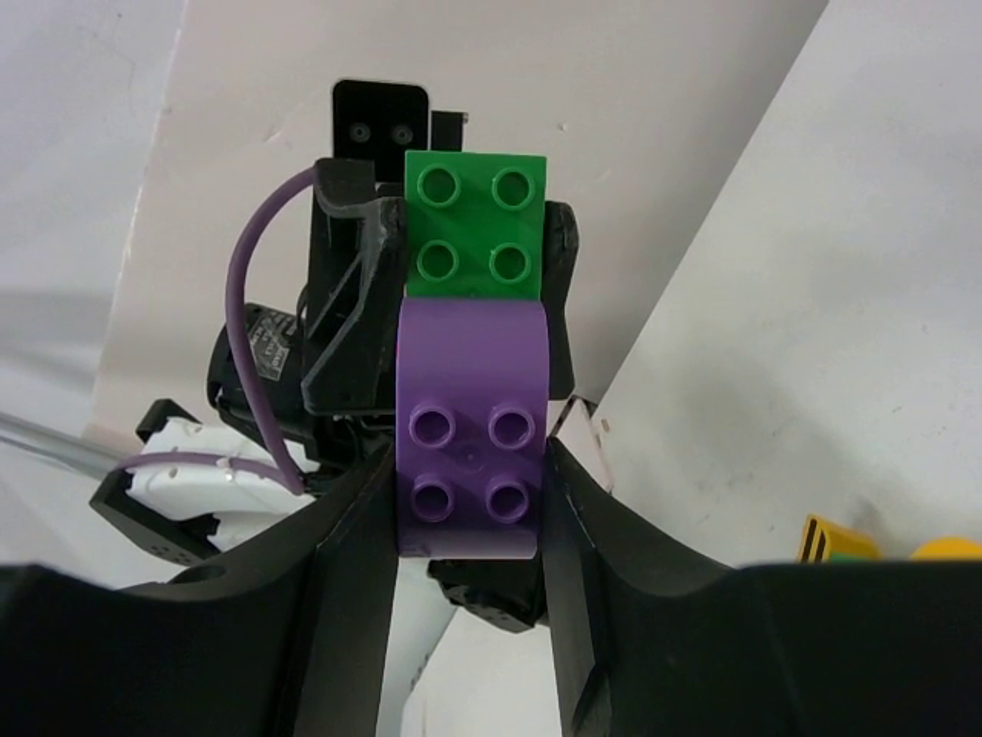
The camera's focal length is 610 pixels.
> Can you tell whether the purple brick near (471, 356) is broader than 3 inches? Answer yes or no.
no
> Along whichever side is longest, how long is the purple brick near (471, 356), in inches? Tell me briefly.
It's 2.3 inches long.
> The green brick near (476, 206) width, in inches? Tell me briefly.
About 1.2 inches, judging by the image.
